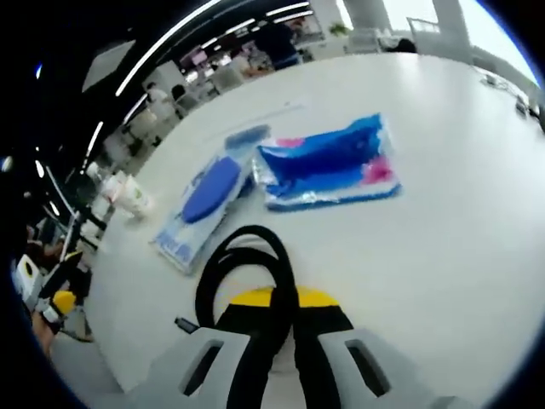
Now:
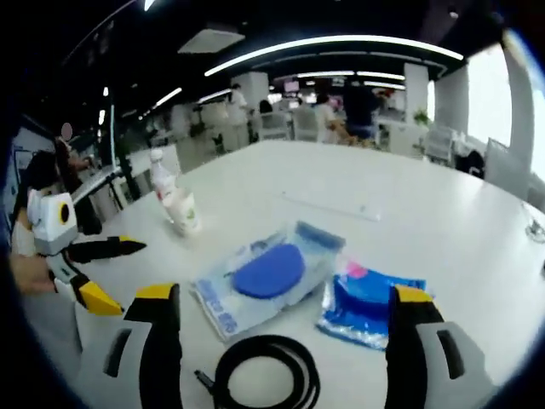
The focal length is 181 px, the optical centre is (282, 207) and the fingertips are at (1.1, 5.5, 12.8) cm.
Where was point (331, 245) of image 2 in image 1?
[258, 137]
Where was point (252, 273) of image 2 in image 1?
[196, 199]
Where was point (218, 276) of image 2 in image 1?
[171, 221]
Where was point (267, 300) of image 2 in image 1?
[214, 211]
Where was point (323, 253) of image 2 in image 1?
[252, 147]
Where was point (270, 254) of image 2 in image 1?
[207, 176]
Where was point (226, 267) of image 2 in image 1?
[176, 210]
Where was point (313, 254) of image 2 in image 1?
[244, 154]
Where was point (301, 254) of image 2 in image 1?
[233, 160]
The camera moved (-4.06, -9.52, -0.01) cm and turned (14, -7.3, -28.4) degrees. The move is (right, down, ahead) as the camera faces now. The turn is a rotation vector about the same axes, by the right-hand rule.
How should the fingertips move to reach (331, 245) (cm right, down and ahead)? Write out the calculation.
Same point in image 1: (258, 137)
Lens distortion: too large to triangulate
Estimated depth ≈ 26.1 cm
Right of the camera ≈ 7.4 cm
Down from the camera ≈ 5.8 cm
From the fingertips = (right, down, depth) - fingertips = (7.4, 5.8, 26.1) - (1.1, 5.5, 12.8) = (6.3, 0.3, 13.3) cm
Between the fingers? no
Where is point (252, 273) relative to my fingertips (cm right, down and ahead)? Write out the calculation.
Same point in image 1: (196, 199)
Lens distortion: too large to triangulate
Estimated depth ≈ 23.8 cm
Right of the camera ≈ -4.1 cm
Down from the camera ≈ 9.3 cm
From the fingertips = (right, down, depth) - fingertips = (-4.1, 9.3, 23.8) - (1.1, 5.5, 12.8) = (-5.2, 3.8, 11.0) cm
Between the fingers? no
